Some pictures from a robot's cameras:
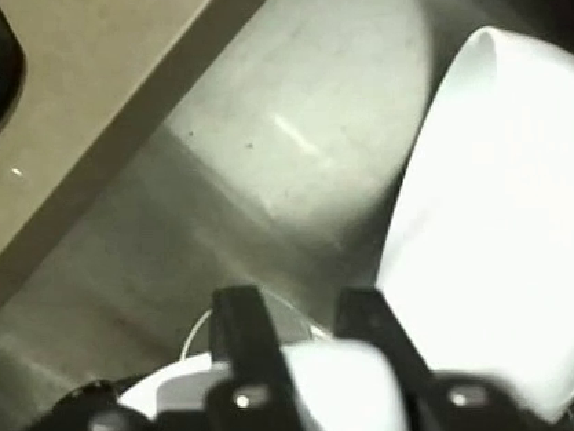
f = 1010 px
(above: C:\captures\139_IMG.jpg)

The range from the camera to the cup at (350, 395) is 13.4 cm.
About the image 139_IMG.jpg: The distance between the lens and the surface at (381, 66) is 42.0 cm.
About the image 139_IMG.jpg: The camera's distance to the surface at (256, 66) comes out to 38.9 cm.
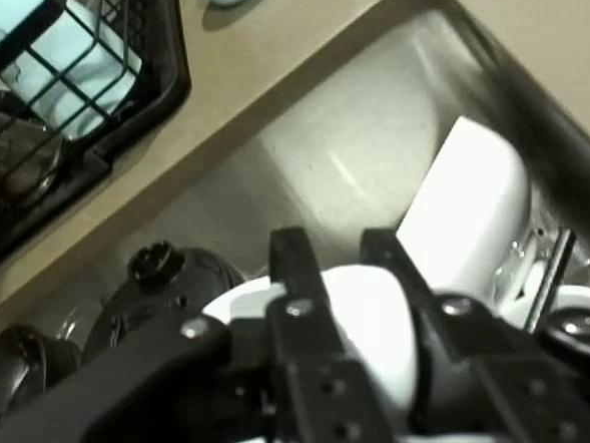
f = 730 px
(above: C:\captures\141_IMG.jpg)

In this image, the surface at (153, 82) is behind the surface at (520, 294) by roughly 13.8 cm.
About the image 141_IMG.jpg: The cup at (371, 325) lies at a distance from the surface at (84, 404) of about 5.4 cm.
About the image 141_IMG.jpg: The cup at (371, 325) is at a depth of 13.2 cm.
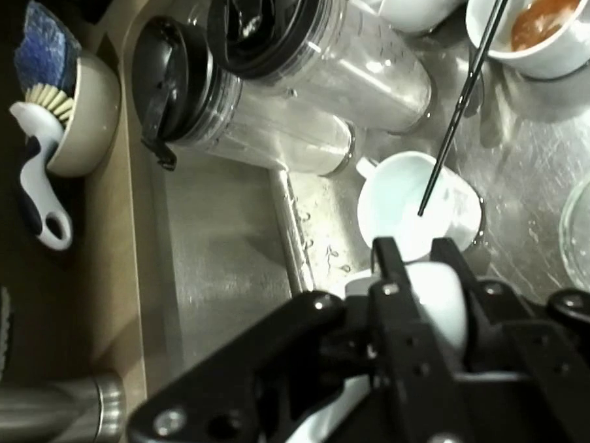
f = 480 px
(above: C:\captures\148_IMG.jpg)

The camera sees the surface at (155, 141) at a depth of 39.3 cm.
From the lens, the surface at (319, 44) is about 30.8 cm away.
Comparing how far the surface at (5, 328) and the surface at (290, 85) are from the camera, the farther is the surface at (290, 85).
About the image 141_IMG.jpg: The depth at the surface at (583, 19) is 31.2 cm.
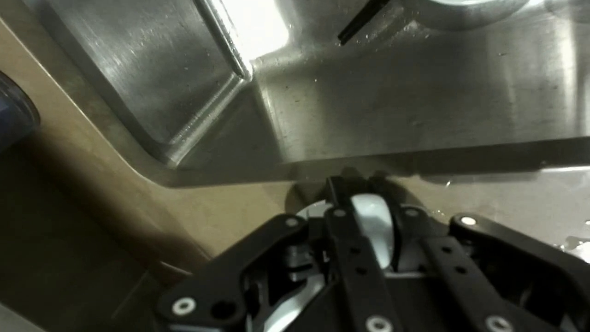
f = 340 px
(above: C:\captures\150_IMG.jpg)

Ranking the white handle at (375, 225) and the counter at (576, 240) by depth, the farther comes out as the counter.
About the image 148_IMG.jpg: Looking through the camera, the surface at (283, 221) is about 57.6 cm away.
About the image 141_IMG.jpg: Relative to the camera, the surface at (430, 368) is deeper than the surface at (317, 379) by 2.5 cm.
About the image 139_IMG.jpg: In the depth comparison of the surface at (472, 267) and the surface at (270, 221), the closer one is the surface at (472, 267).
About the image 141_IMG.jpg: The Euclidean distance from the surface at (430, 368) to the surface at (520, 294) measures 27.5 cm.
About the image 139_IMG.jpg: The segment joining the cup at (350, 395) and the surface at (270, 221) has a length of 32.3 cm.
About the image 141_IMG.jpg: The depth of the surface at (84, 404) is 9.9 cm.
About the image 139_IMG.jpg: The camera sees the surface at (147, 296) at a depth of 44.3 cm.
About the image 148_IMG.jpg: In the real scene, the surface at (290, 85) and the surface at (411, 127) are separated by 16.7 cm, point to point.
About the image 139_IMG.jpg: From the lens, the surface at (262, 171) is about 43.2 cm away.
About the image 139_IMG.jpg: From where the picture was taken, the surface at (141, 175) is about 39.3 cm away.
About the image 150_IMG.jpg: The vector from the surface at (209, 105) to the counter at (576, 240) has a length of 29.6 cm.
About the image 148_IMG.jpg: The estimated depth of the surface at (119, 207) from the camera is 45.7 cm.
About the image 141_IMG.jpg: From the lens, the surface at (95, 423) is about 9.5 cm away.
